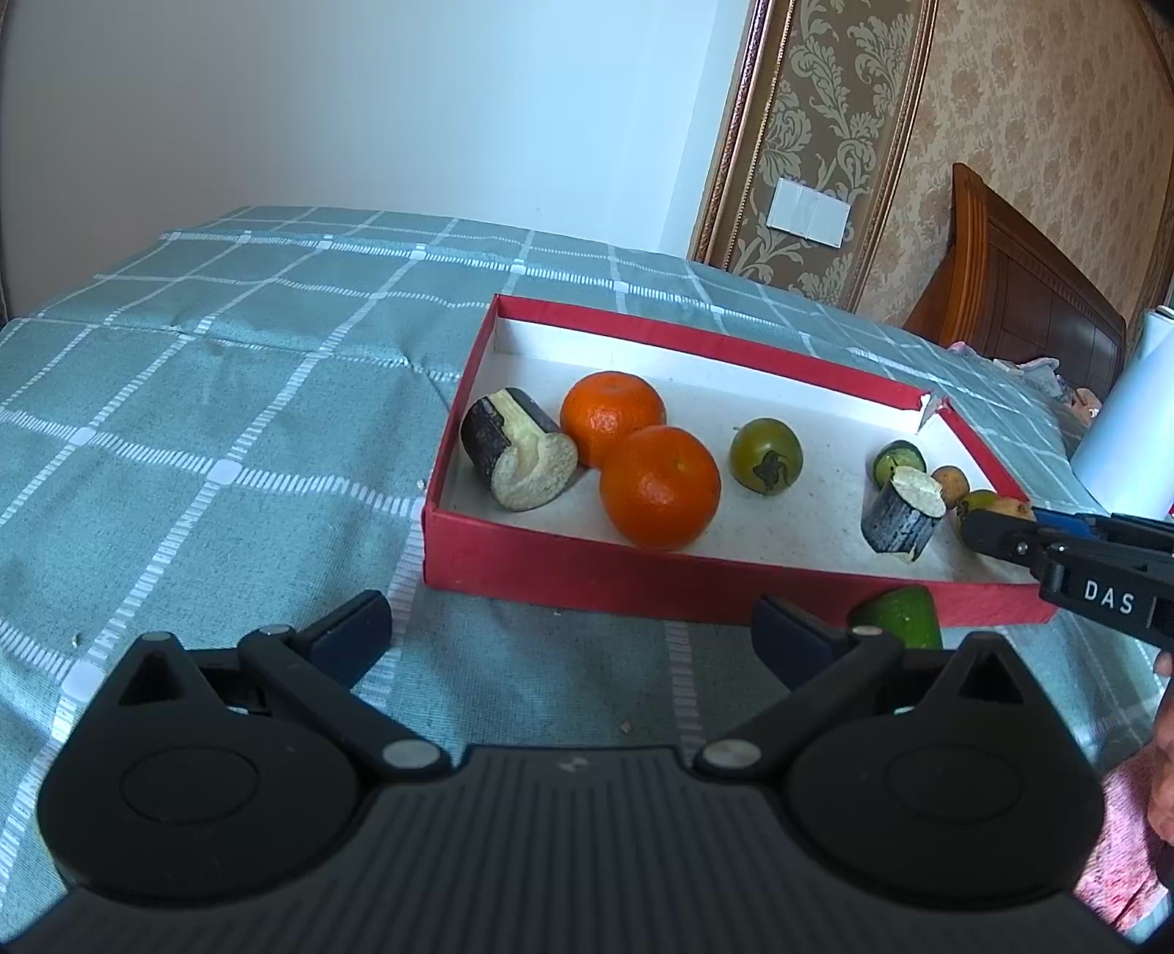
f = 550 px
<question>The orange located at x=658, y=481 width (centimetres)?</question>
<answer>4.2</answer>
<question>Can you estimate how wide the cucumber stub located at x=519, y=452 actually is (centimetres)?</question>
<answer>4.6</answer>
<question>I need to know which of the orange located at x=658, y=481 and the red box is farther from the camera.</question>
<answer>red box</answer>
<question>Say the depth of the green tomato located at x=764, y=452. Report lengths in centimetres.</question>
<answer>22.6</answer>
